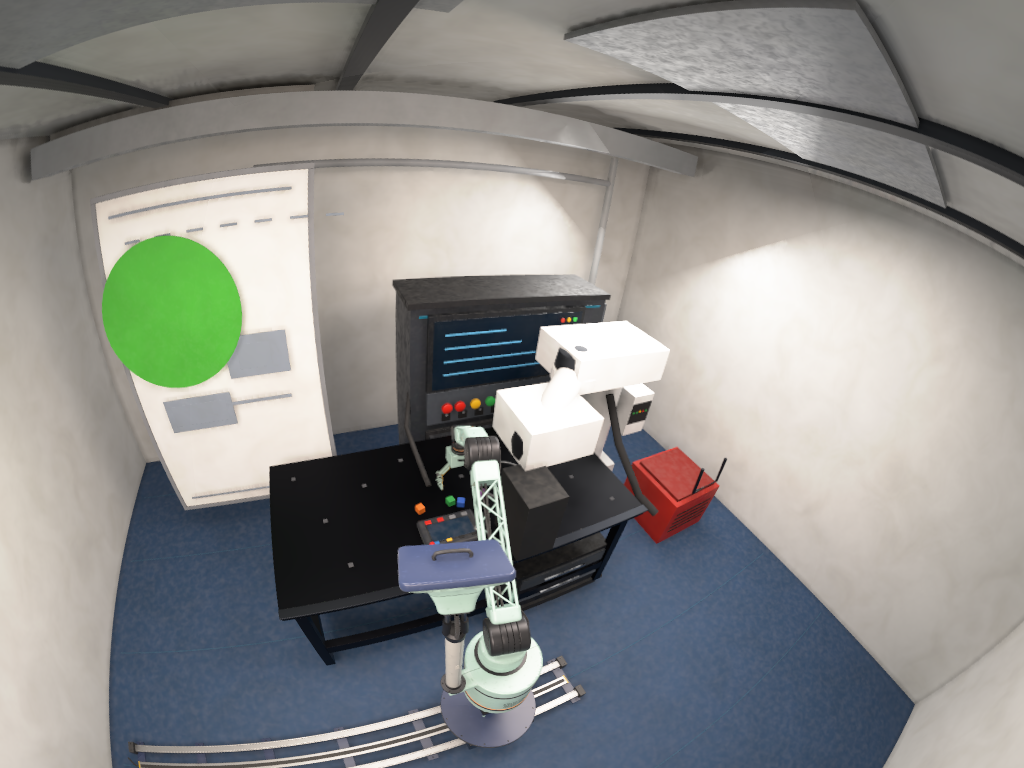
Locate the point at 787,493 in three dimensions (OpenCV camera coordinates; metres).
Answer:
(2.318, 0.921, 2.834)

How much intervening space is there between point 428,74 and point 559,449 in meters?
2.124

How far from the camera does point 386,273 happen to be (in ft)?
10.355

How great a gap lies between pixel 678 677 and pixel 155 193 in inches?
156.87

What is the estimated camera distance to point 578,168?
338.1 cm

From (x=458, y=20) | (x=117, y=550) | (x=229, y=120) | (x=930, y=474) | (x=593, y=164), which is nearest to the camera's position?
(x=458, y=20)

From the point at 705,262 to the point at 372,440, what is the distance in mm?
3510

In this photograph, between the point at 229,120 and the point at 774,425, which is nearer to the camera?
the point at 229,120

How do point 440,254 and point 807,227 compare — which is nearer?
point 807,227

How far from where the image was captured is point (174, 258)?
56.66 inches

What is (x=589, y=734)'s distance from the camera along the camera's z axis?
1713 millimetres

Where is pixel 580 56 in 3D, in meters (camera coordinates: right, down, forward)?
(0.263, -1.257, 1.212)

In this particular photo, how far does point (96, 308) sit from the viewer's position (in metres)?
2.017

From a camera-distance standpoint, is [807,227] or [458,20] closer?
[458,20]

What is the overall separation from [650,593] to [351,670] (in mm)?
2100

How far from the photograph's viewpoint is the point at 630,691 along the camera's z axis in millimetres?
1959

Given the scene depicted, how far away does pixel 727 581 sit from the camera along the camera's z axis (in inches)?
106.62

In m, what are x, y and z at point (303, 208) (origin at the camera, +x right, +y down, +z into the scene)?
(-1.003, -0.844, 1.677)

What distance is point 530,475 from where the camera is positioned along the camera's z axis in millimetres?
1802

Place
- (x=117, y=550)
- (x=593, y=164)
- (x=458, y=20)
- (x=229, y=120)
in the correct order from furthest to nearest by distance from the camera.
(x=593, y=164) > (x=117, y=550) > (x=229, y=120) > (x=458, y=20)

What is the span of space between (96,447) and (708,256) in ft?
17.619

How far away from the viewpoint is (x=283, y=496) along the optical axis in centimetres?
194.4

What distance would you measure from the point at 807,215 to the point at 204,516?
5.260 meters
